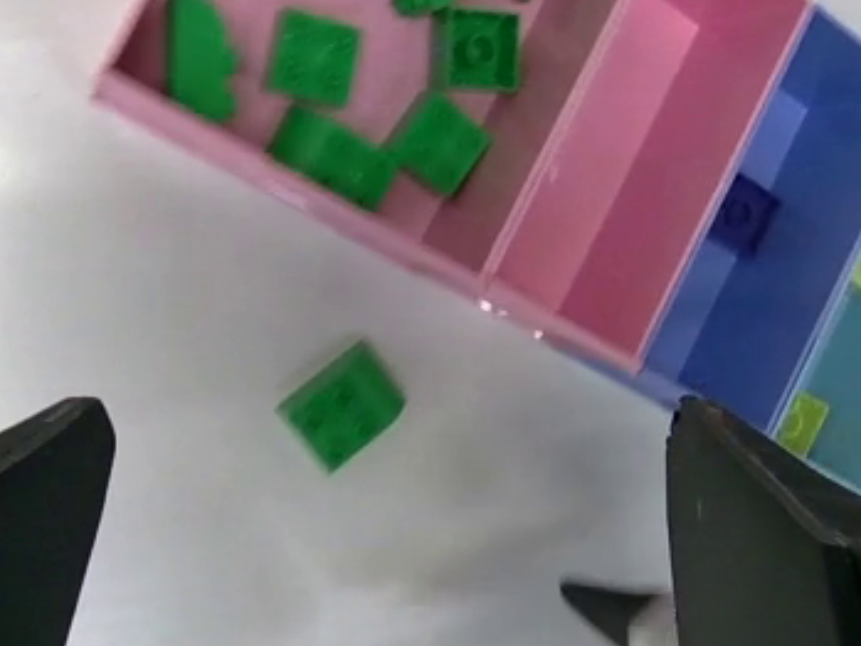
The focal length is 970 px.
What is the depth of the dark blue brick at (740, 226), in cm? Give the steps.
Physical size ≈ 3.4 cm
Opposite edges: (728, 251), (760, 187)
Size in the image = √((760 - 728)² + (251 - 187)²) = 72 px
Depth = focal length · physical size / size in the image = 970 · 3.4 / 72 = 45.8 cm
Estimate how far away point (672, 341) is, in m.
0.46
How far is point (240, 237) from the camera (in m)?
0.39
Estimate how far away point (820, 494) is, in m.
0.10
